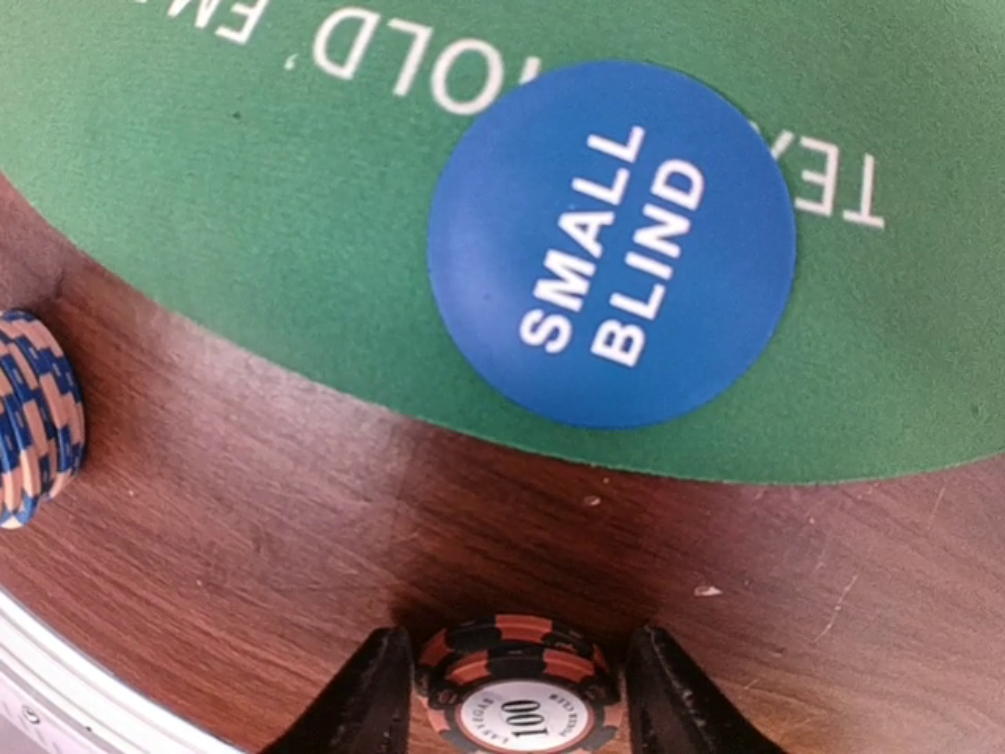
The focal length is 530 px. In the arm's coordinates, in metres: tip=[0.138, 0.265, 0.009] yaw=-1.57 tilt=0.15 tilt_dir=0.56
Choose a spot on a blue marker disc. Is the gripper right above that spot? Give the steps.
Blue marker disc: at (613, 220)
Where the gripper would land: (519, 658)
Gap right in the picture ~ 0.013 m
Gap up in the picture ~ 0.078 m
Picture right, in the arm's axes = (cos(yaw), sin(yaw)) = (cos(-1.57), sin(-1.57)) = (0.001, -1.000)
Picture up, in the arm's axes = (-sin(yaw), cos(yaw)) = (1.000, 0.001)
Move = gap right * picture right + gap up * picture up = 0.013 * (0.001, -1.000) + 0.078 * (1.000, 0.001) = (0.078, -0.013) m
Goal = tip + move = (0.138, 0.265) + (0.078, -0.013) = (0.216, 0.252) m
Length of the move = sqrt(0.078**2 + (-0.013)**2) = 0.079 m
Lined up (within 0.02 m)? 0.079 >= 0.02, so no
